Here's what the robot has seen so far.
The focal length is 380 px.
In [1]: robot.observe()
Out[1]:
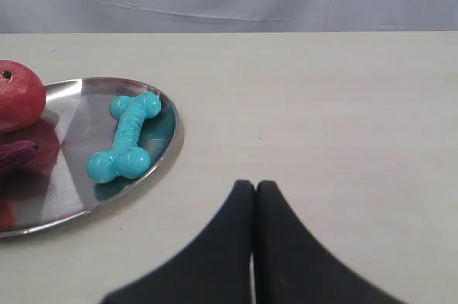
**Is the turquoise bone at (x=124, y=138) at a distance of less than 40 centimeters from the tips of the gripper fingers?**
yes

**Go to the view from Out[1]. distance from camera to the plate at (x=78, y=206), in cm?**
35.1 centimeters, roughly.

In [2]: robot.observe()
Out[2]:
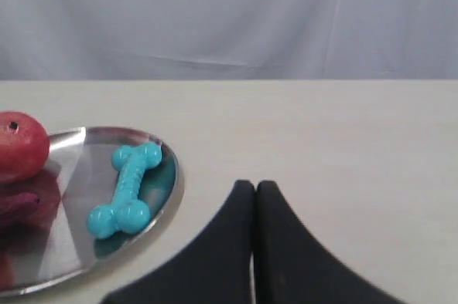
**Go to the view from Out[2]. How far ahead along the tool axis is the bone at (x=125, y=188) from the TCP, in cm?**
It's 25.4 centimeters.

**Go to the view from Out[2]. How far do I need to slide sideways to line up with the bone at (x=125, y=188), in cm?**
Should be 12.7 centimeters to the left.

